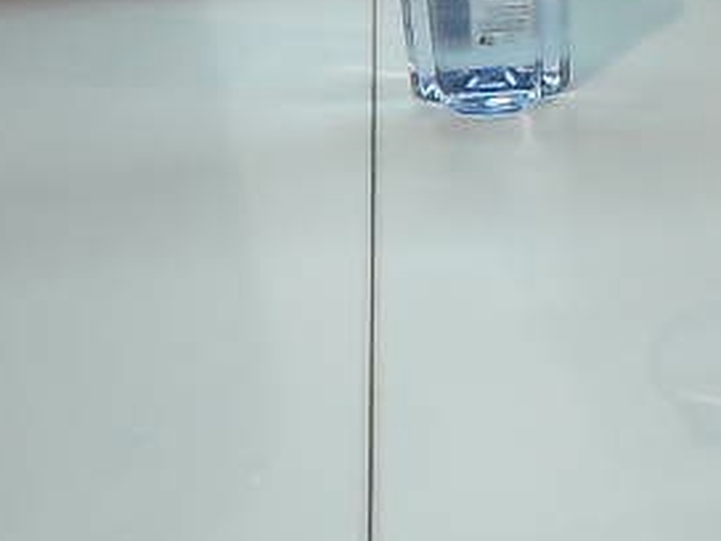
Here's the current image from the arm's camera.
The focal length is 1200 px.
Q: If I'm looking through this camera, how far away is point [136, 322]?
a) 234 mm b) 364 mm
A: b)
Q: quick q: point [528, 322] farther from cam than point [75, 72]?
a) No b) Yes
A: a)
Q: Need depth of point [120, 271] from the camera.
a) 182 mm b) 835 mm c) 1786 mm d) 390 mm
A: d)
